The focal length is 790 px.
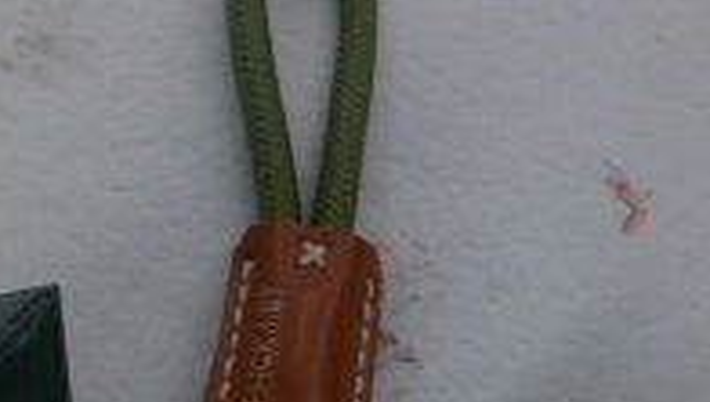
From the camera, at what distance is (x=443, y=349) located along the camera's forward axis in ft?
0.411

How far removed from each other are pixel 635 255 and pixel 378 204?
0.045 m

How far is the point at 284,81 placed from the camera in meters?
0.143

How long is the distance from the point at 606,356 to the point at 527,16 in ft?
0.215

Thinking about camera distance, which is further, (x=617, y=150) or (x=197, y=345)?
(x=617, y=150)

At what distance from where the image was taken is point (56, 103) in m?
0.137

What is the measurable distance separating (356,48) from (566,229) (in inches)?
1.88

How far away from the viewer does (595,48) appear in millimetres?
151

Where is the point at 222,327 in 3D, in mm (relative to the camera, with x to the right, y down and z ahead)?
(-19, 19, 114)

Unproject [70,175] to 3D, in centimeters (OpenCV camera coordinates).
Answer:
(-4.8, -0.4, 13.1)

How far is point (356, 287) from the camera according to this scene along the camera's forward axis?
0.380ft

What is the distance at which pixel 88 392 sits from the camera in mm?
117

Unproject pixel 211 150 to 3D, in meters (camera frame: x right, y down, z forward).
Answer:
(-0.025, -0.008, 0.136)

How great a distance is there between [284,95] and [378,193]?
0.081 ft

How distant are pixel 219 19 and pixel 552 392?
88 mm

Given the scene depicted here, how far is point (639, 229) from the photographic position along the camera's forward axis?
0.137 metres

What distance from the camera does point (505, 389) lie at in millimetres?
124

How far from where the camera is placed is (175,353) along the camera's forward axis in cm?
12.1

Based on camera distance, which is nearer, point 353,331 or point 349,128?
point 353,331

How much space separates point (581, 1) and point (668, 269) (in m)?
0.054
